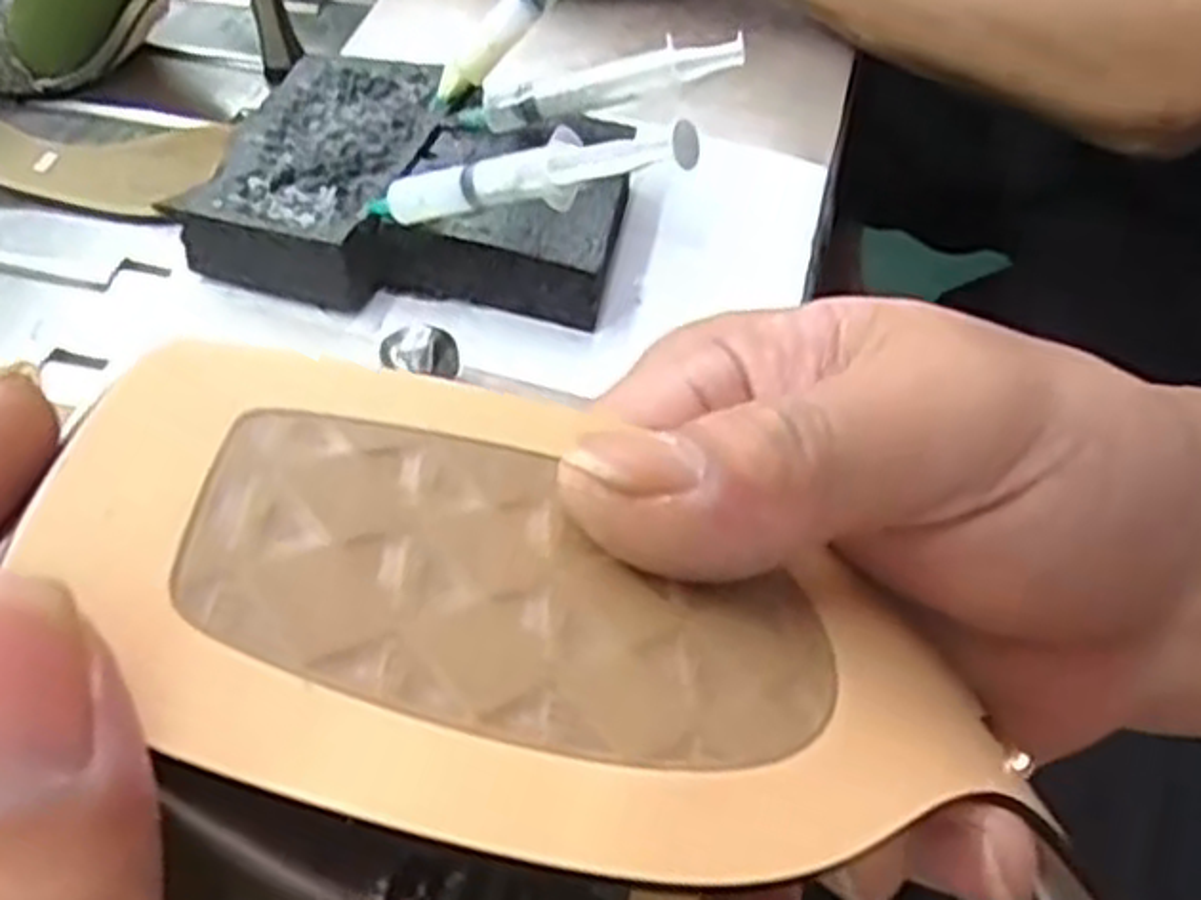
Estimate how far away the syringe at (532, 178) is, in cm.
42.0
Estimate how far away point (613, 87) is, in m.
0.481
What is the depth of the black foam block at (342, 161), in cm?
49.6
